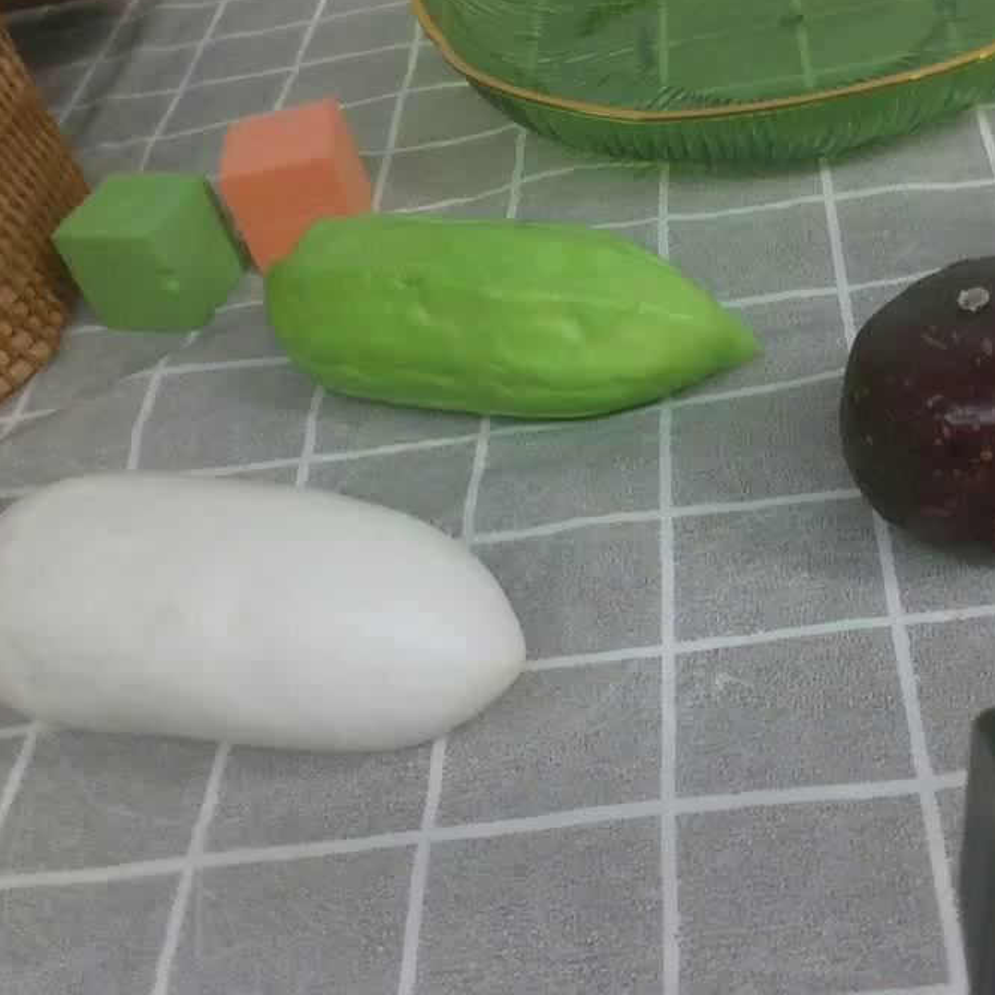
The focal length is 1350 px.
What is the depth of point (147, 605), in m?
0.27
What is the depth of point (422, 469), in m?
0.34
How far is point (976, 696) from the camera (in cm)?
26.0
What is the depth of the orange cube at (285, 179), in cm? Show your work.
Actual span ~ 4.3 cm
Edge pixels: (227, 206), (355, 148)
Apparent span = sqrt((355 - 227)**2 + (206 - 148)**2) = 141 px
Depth = focal length * actual span / apparent span = 1350 * 4.3 / 141 = 41.2 cm
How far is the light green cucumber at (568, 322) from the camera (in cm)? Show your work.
Actual span ~ 12.5 cm
Edge pixels: (266, 301), (752, 335)
Apparent span = sqrt((752 - 266)**2 + (335 - 301)**2) = 487 px
Depth = focal length * actual span / apparent span = 1350 * 12.5 / 487 = 34.7 cm
